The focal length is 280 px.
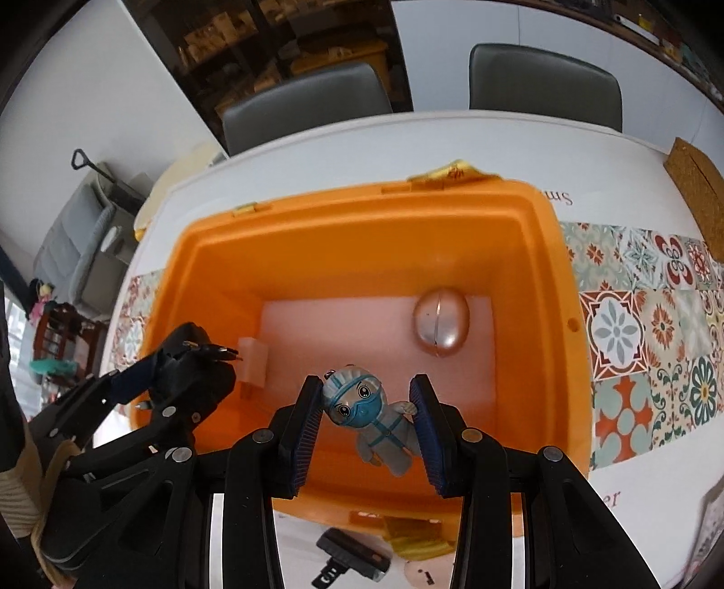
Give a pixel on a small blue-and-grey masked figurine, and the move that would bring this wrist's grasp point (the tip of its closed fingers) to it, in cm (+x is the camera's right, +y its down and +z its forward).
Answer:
[371,417], offset (0.1, 0.4, -2.7)

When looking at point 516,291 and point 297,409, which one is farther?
point 516,291

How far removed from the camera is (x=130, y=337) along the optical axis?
0.397 metres

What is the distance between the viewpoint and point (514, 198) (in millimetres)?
147

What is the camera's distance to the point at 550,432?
104 mm

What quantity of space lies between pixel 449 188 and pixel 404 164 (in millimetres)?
270

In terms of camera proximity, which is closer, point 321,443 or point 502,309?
point 502,309

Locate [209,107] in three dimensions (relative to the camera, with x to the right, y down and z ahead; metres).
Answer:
(-0.686, -0.896, 0.826)

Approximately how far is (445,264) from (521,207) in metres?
0.082

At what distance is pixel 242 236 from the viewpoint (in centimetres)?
20.5

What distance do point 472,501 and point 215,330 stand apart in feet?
0.853

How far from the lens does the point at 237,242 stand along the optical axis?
8.27 inches

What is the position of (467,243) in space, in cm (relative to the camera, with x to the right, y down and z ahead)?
(7.3, -4.9, 18.9)

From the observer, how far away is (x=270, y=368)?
0.950 feet

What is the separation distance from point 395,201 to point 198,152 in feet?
5.474

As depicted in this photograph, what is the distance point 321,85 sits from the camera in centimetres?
42.0

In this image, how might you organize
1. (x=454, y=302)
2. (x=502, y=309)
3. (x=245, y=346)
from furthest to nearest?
(x=245, y=346), (x=454, y=302), (x=502, y=309)

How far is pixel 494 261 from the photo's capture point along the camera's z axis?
0.202 m

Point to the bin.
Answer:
(560,253)
